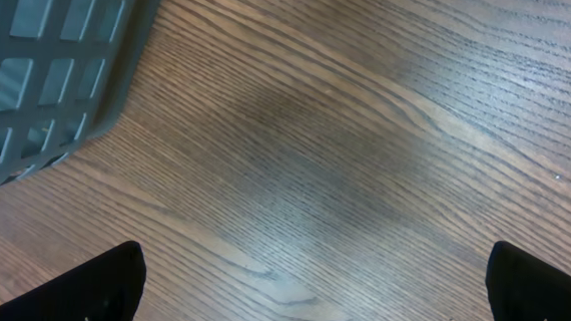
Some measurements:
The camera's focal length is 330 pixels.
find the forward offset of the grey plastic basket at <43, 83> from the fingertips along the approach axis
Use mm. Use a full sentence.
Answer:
The approach depth from the fingertips to the grey plastic basket at <43, 83> is about 85 mm.
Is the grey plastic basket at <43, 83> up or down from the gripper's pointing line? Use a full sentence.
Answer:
In the end effector's frame, pointing straight at the grey plastic basket at <43, 83> requires the gripper to move up.
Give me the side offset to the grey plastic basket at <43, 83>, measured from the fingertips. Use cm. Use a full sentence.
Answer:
The off-center distance of the grey plastic basket at <43, 83> from the gripper centerline is 13.2 cm to the left.
